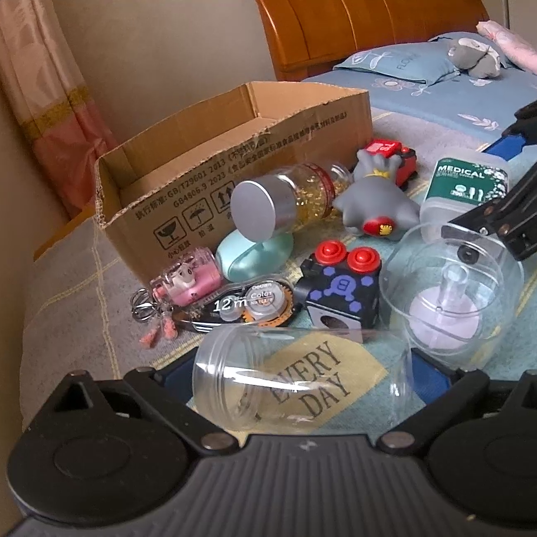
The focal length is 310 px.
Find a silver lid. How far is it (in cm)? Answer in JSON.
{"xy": [264, 204], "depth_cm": 17.3}
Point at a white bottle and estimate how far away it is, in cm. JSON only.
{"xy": [468, 178], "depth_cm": 18.9}
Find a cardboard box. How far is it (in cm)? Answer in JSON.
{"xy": [165, 187], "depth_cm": 18.0}
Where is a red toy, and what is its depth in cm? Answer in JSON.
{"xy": [390, 144], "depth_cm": 26.6}
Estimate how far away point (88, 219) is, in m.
0.353
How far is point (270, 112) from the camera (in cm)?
40.2
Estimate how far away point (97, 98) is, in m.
0.778
